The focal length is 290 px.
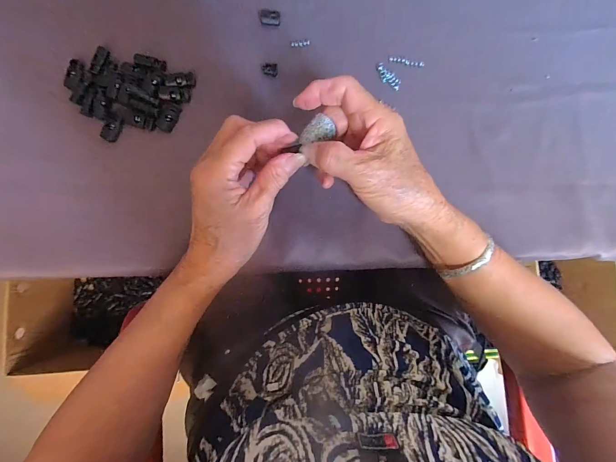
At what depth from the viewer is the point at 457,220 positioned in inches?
9.02

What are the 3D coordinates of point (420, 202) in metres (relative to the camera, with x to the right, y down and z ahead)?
(0.085, -0.022, 0.217)

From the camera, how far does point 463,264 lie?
0.795 feet

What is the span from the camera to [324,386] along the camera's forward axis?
24.7 cm

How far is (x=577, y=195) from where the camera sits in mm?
325

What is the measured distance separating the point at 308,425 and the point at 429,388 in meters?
0.13

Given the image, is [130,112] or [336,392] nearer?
[336,392]

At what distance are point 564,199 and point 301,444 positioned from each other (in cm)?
36.5

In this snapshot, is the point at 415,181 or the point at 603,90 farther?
the point at 603,90

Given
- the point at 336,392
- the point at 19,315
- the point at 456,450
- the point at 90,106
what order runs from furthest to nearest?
the point at 19,315 > the point at 90,106 > the point at 336,392 > the point at 456,450

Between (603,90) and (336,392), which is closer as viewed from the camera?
(336,392)

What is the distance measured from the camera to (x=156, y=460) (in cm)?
28.7

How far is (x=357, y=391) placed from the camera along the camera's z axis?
0.24m

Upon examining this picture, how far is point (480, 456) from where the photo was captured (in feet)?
0.61

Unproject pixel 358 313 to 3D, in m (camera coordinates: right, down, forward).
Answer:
(0.054, 0.089, 0.313)

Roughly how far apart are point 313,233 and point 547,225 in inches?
10.19

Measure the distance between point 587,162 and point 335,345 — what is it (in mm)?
355

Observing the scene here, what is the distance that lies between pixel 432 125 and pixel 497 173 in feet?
0.29

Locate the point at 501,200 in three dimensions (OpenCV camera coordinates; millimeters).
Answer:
(210, -33, 316)

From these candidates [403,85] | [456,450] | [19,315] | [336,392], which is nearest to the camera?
[456,450]

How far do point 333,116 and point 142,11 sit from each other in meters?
0.23

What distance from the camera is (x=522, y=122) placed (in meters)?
0.33

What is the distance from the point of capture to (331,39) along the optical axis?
0.31 meters
